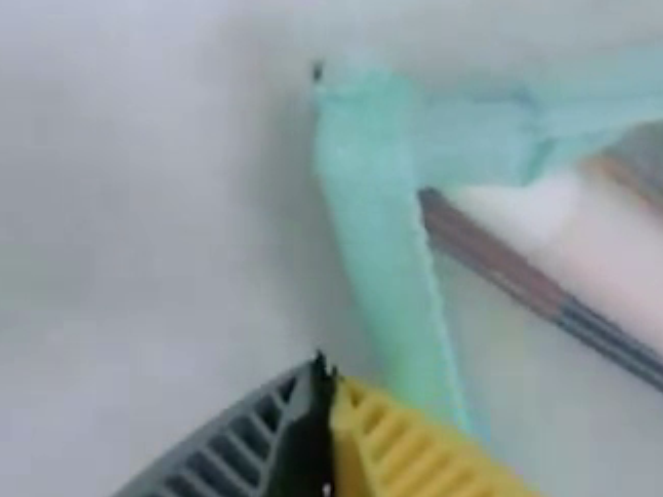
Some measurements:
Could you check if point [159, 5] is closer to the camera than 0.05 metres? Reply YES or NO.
NO

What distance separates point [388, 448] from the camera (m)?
0.114 metres

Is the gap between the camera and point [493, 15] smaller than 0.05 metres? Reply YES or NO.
NO

